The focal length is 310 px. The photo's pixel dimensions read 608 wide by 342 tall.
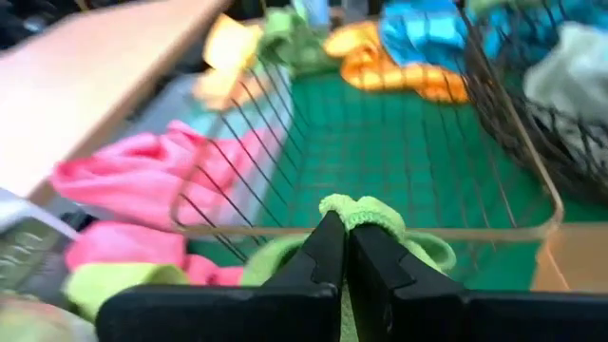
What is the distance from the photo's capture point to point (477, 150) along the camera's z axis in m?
0.343

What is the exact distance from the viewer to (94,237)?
0.265m

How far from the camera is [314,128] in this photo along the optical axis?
431 mm

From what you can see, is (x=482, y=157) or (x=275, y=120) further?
(x=275, y=120)

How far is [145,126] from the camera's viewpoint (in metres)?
0.427

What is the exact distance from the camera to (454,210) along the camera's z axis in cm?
29.7

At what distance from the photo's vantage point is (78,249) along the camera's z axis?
0.258 m

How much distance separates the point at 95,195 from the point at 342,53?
395mm

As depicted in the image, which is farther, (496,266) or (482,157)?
(482,157)

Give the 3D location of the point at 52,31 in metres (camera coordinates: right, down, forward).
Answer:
(-0.933, -0.523, 1.118)

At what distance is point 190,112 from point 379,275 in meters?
0.503

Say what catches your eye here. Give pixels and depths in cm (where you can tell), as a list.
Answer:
- lime-green microfiber towel (366, 214): 9.6 cm
- clear wire rectangular basket (408, 162)

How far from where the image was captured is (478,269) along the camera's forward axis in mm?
253

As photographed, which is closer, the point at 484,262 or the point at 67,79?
the point at 484,262

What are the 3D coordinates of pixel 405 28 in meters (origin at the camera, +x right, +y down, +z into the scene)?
(0.149, -0.220, 0.463)

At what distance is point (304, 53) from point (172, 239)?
37.1cm

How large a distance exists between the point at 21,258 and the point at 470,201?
385 millimetres

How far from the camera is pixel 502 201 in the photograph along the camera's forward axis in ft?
0.957
